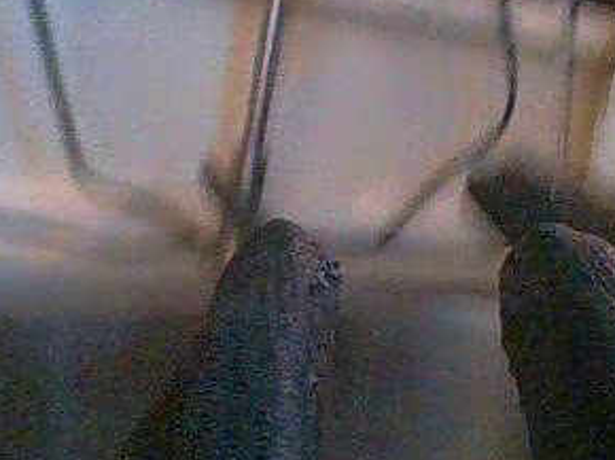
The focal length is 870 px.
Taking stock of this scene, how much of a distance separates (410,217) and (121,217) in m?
0.251

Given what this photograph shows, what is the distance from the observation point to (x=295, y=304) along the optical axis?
84mm

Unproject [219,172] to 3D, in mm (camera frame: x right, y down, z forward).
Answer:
(-62, -40, 608)

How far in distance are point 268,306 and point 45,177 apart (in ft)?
1.685

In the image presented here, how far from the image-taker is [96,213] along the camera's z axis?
581mm

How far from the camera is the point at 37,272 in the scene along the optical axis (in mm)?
538

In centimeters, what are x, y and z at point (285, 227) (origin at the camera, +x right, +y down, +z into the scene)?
(-0.3, 0.0, 10.0)

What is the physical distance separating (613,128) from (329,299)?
2.069 ft

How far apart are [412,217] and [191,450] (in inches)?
26.19

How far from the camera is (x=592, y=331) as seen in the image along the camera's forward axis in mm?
77

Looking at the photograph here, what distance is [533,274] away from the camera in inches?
3.66

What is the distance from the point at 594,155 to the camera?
68.6 centimetres

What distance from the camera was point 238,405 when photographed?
0.225 ft

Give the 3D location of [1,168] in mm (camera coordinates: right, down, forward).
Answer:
(-195, -39, 551)

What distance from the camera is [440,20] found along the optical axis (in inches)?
25.76

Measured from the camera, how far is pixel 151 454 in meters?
0.067
